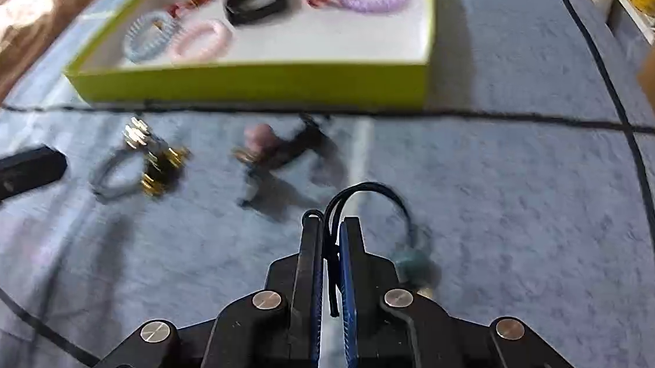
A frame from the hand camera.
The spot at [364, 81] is 19 mm above the tabletop.
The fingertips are 20 mm off the tabletop.
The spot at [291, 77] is 22 mm above the tabletop.
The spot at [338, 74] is 24 mm above the tabletop.
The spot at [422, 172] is 0 mm above the tabletop.
